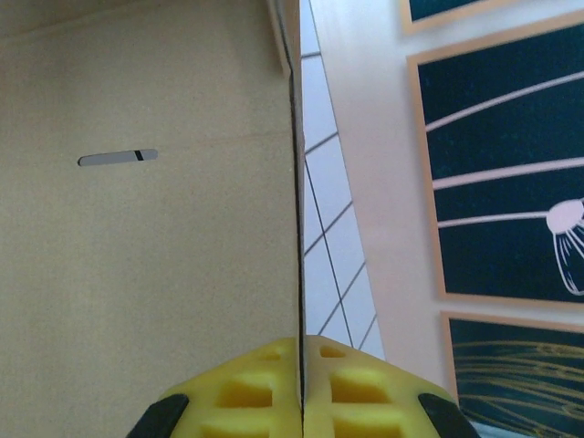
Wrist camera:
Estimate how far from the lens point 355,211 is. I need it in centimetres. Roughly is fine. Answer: The z-distance from the camera to point 355,211 is 52 centimetres.
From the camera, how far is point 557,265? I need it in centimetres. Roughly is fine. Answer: The range from the camera to point 557,265 is 42 centimetres.
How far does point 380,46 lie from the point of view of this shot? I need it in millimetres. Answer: The z-distance from the camera to point 380,46 is 410 millimetres.
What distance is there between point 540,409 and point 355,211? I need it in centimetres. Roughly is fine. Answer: A string stretched from point 540,409 to point 355,211 would measure 39 centimetres.
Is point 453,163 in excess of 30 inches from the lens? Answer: No.
